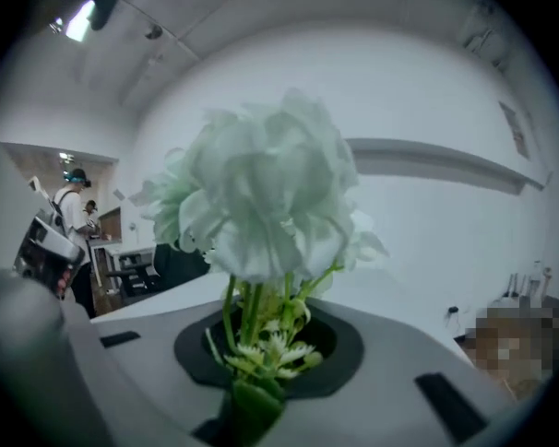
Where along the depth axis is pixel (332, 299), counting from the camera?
About 46.5 cm.
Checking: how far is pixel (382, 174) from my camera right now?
About 71.5 cm.
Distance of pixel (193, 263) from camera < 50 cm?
No.
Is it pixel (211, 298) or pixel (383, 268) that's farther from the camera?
Pixel (383, 268).
